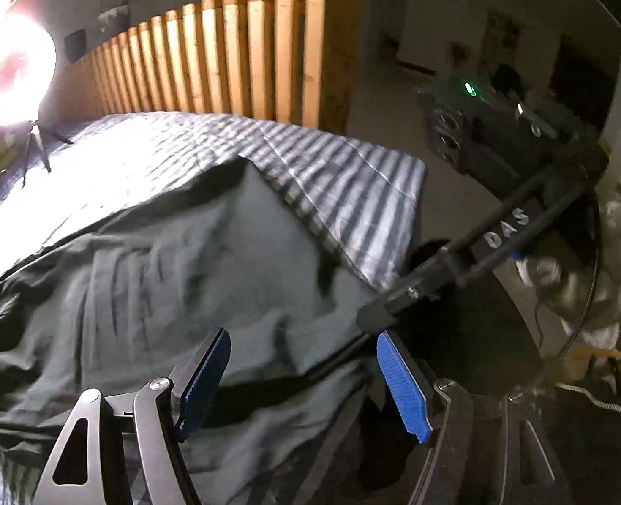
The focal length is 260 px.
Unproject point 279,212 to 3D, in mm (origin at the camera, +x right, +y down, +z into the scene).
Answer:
(-29, -38, 247)

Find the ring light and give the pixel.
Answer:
[7,75]

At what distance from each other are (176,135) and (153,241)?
0.974 feet

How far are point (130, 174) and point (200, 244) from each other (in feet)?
0.783

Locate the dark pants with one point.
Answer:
(155, 295)

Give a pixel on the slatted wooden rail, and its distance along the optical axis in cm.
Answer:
[218, 58], 37.5 cm

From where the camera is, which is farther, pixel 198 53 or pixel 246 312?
pixel 198 53

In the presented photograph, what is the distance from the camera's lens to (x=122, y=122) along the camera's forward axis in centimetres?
49.3

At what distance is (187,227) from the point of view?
0.235m

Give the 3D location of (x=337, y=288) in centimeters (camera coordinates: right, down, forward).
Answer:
(2.1, 2.8, 20.1)

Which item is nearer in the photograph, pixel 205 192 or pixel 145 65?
pixel 205 192

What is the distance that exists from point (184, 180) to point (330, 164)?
0.638 ft

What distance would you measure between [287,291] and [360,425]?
4.45 inches

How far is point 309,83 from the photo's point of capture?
1.213 ft

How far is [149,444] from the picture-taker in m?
0.042

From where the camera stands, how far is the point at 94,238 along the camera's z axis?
199 millimetres

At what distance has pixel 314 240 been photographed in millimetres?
227

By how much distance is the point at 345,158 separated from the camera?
34.0 centimetres

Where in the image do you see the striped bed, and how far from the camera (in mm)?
[345, 185], 296 mm

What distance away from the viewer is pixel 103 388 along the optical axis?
4.69 inches

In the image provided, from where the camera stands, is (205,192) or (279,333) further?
(205,192)
